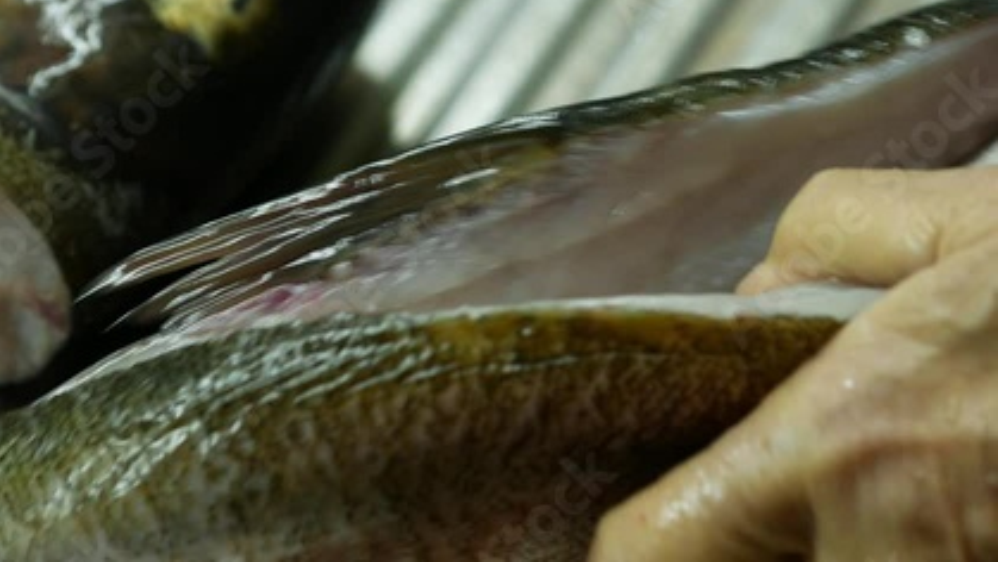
Measured from the camera, the fish fin is 44.8 cm away.
From the camera's viewpoint, the closer of the surface at (x=549, y=239) and the surface at (x=920, y=353) is the surface at (x=920, y=353).
Straight-line distance, the fish fin at (x=322, y=222) to the surface at (x=79, y=446): 7.2 cm.
In camera coordinates, the surface at (x=682, y=460) has a depth of 40.6 cm.
From the viewpoint of this photo, the surface at (x=79, y=446) is 41.9 cm away.
Taking depth into account, the surface at (x=549, y=239) and the surface at (x=920, y=353) are 10.4 cm apart.
